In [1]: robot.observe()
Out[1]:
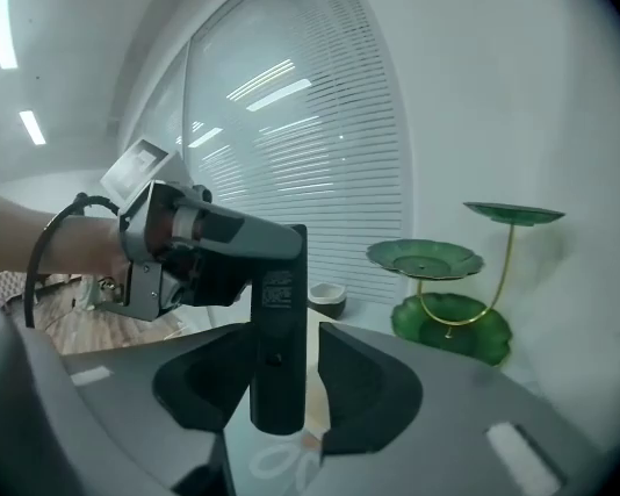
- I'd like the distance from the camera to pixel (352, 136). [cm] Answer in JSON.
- {"answer_cm": 43.1}
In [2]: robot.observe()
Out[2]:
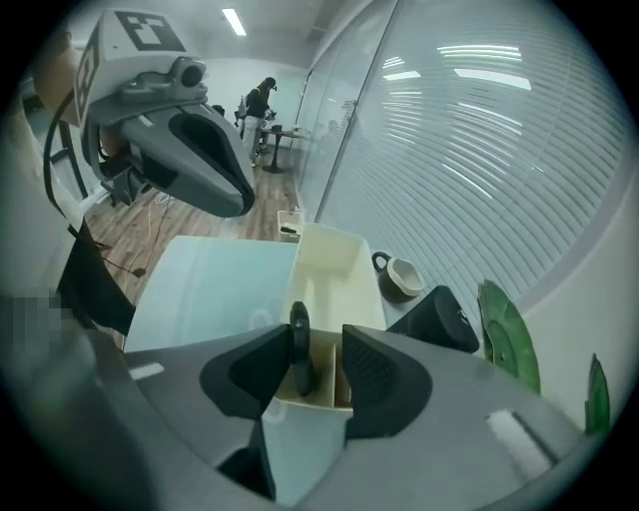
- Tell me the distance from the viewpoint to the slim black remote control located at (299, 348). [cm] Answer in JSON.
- {"answer_cm": 8.8}
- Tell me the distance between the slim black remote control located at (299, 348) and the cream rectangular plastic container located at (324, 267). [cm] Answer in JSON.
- {"answer_cm": 23.4}
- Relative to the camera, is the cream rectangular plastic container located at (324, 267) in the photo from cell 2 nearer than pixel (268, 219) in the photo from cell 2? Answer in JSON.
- {"answer": true}
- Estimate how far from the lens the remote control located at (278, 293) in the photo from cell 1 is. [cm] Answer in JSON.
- {"answer_cm": 12.9}
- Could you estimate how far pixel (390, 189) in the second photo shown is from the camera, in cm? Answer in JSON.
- {"answer_cm": 51.1}
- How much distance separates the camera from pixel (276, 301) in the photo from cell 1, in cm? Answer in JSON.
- {"answer_cm": 12.7}
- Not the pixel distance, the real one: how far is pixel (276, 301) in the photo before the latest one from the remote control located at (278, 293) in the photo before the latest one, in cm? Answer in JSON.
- {"answer_cm": 0.6}
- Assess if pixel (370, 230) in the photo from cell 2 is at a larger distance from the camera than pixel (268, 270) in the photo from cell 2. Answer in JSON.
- {"answer": true}
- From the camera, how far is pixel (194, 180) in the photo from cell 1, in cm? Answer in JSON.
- {"answer_cm": 82.2}
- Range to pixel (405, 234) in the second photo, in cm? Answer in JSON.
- {"answer_cm": 45.0}
